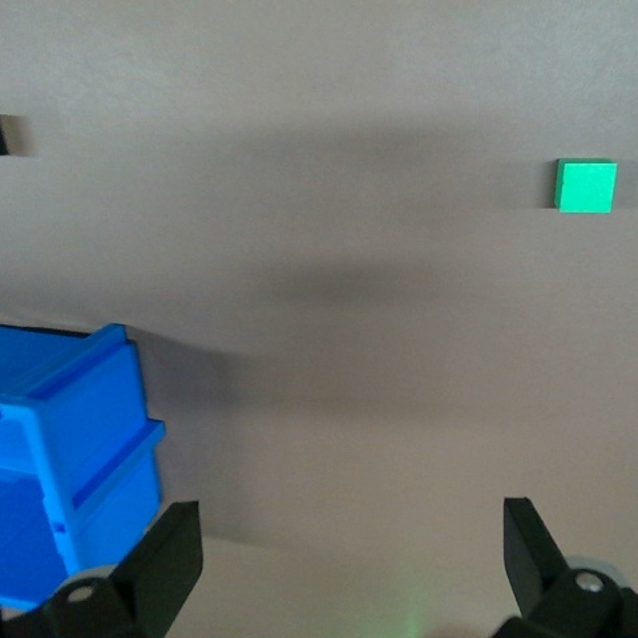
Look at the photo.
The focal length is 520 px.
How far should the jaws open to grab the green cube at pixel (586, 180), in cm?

4 cm

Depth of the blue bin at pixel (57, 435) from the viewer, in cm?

42 cm

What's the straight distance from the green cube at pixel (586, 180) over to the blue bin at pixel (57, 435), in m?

0.46 m

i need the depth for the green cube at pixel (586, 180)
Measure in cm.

36 cm

